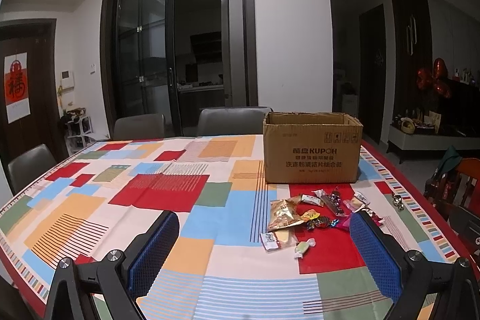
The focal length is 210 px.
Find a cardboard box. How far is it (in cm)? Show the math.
Position in the image: (308, 148)
Edge pixels: (263, 147), (360, 147)
Apparent size = 360 - 263 = 97 px
True size ~ 22.6 cm
Distance = focal length * true size / apparent size = 210 * 22.6 / 97 = 48.9 cm
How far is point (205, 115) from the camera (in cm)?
96.0
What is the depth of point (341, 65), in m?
3.69
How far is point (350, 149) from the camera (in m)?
0.45
